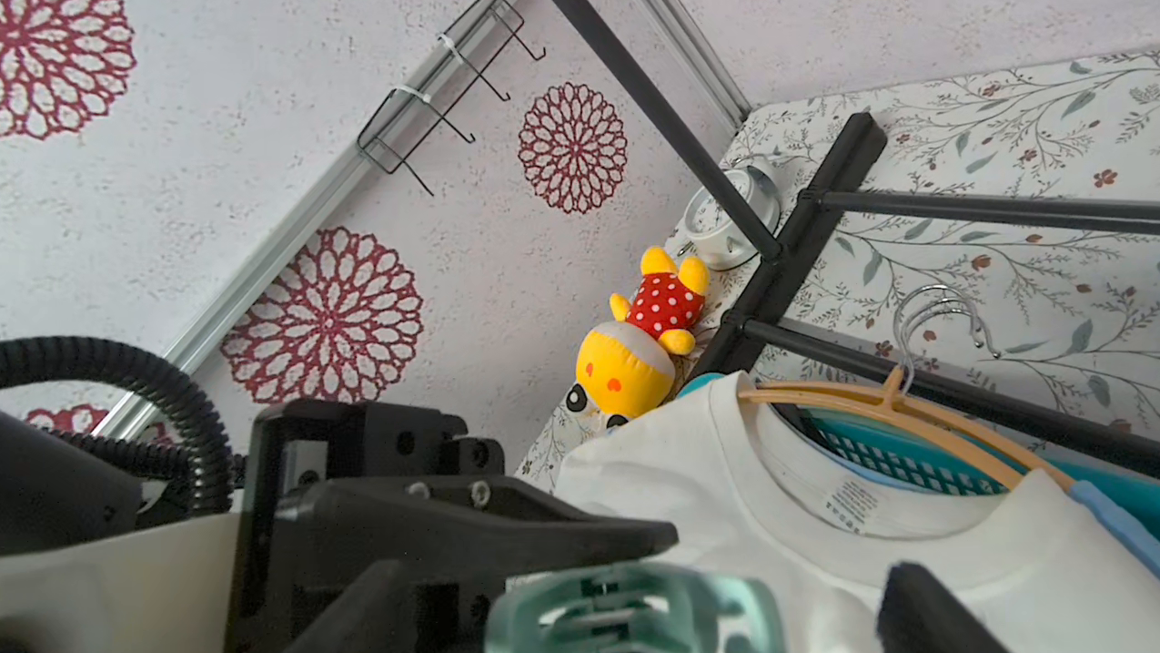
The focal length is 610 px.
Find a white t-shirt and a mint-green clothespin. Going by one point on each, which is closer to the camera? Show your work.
White t-shirt: at (1023, 555), depth ≈ 25.5 cm
Mint-green clothespin: at (580, 616), depth ≈ 12.2 cm
Depths: 12.2 < 25.5
Closer: mint-green clothespin
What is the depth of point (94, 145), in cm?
57.6
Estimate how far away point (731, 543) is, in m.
0.35
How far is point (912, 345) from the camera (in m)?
0.51
